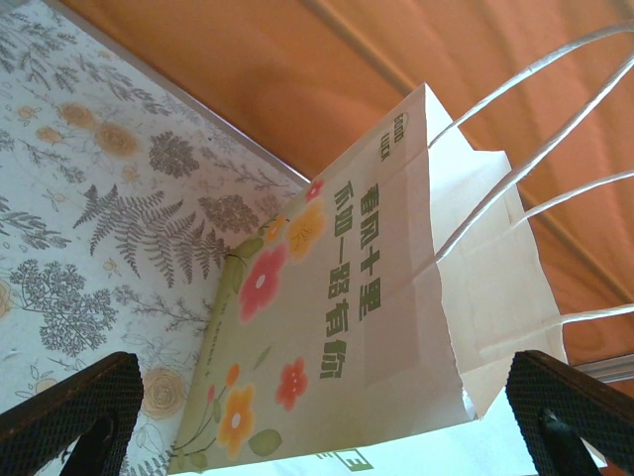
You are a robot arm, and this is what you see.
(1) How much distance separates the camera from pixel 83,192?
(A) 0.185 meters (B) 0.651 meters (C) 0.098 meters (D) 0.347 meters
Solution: (D) 0.347 meters
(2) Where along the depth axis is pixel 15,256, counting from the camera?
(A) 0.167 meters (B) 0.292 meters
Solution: (B) 0.292 meters
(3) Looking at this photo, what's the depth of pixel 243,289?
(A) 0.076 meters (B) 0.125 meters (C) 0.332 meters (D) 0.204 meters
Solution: (C) 0.332 meters
